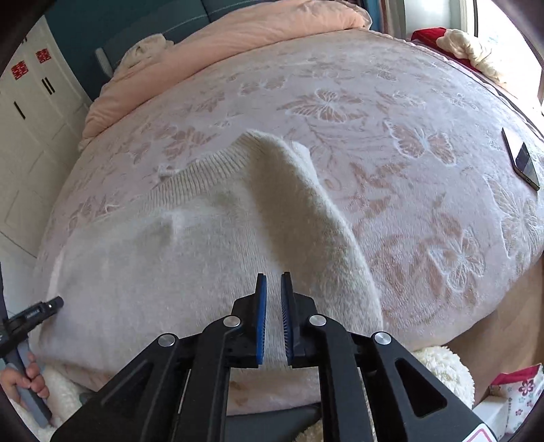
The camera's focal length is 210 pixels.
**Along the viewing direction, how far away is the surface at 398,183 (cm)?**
The camera is 19.7 centimetres from the surface at 398,183.

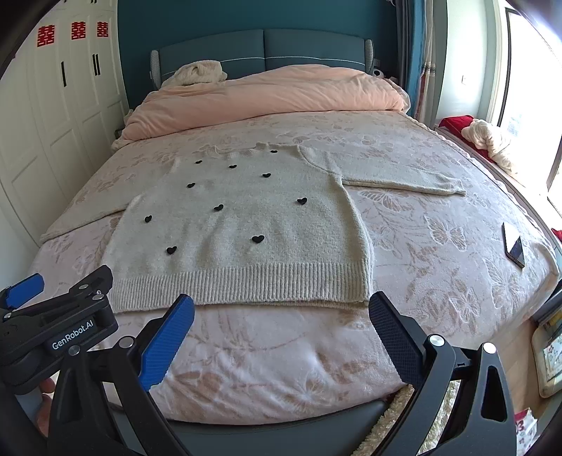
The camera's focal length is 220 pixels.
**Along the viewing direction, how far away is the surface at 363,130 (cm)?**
The camera is 81.2 centimetres from the surface at 363,130.

